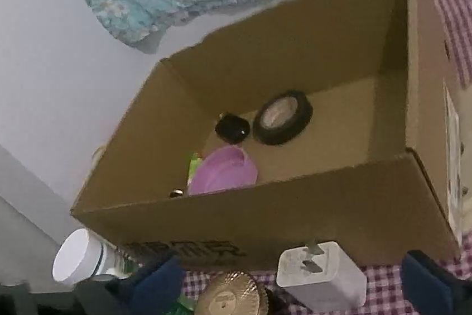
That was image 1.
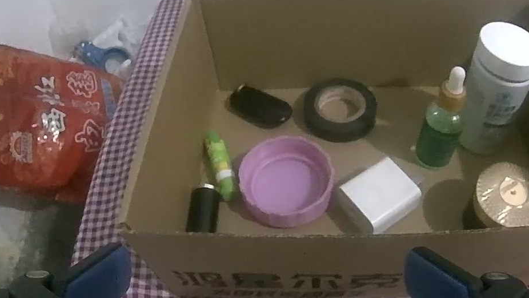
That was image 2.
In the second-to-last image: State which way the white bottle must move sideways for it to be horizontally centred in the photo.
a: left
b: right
b

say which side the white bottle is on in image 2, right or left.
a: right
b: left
a

